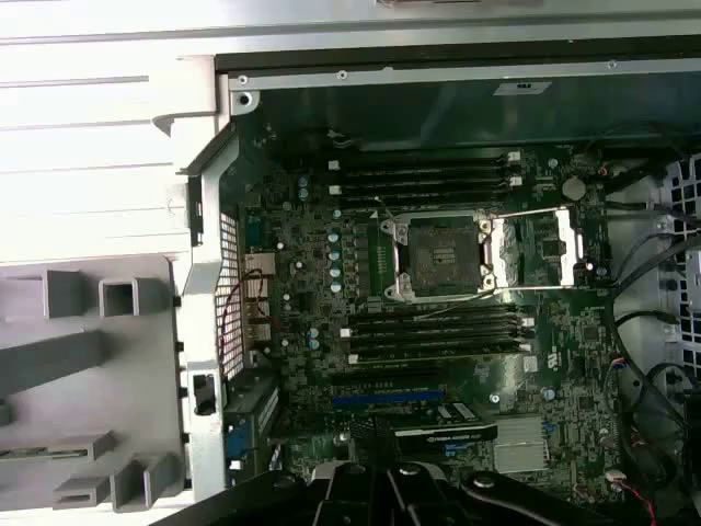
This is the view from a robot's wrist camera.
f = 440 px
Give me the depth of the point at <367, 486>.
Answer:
10.0 cm
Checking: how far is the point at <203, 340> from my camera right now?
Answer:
21.1 cm
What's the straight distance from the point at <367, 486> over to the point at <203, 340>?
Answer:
13.4 cm
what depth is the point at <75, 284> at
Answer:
36.5 cm
